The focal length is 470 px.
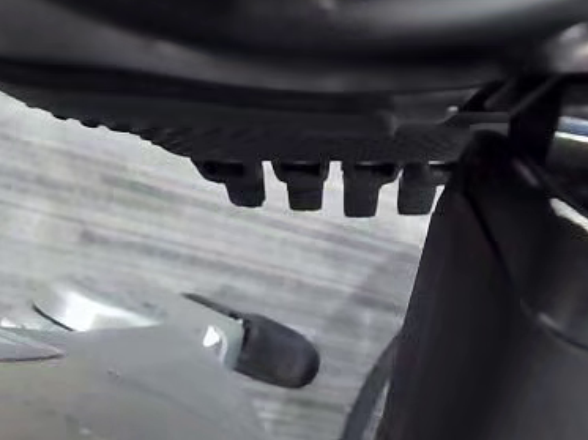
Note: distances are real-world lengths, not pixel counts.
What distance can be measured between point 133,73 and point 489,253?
1.84 inches

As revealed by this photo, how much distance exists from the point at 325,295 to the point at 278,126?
571 mm

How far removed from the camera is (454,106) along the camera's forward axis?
0.195 ft

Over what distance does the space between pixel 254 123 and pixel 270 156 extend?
0.071 ft

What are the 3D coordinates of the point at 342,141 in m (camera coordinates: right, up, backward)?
(0.008, 0.013, -0.079)

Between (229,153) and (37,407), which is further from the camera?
(37,407)

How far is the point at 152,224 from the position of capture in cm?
60.1

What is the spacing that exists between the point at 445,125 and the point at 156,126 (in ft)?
0.145

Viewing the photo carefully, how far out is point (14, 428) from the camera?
0.123 metres

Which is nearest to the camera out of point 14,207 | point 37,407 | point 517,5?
point 517,5

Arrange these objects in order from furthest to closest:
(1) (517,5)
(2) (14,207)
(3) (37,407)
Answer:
(2) (14,207) → (3) (37,407) → (1) (517,5)

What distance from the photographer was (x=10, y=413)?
12.7cm

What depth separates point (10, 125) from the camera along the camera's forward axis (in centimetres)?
58.8

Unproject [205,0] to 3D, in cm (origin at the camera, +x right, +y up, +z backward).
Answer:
(-0.9, 2.2, -5.0)

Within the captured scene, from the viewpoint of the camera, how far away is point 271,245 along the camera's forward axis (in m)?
0.624

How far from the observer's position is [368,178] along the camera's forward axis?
0.118 metres

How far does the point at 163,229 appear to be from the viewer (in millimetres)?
601

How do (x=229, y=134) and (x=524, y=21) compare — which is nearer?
(x=524, y=21)

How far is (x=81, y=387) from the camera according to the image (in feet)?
0.535

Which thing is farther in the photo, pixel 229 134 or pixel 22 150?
pixel 22 150

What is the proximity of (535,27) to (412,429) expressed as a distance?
5.2 centimetres

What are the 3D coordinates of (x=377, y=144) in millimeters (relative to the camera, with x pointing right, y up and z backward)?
(15, 13, -82)

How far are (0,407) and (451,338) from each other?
123 mm
